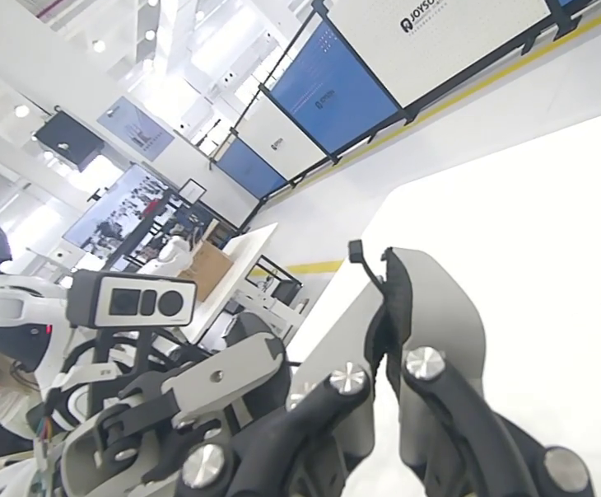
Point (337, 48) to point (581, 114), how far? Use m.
Around 2.03 meters.
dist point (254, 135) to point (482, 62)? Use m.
Around 2.73 meters.
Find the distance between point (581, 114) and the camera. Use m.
Around 1.37 meters.
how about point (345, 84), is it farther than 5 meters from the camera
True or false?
False.
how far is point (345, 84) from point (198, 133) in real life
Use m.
Around 3.10 meters.
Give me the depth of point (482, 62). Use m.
Around 2.34 meters.
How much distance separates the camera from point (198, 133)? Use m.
Around 5.76 meters.
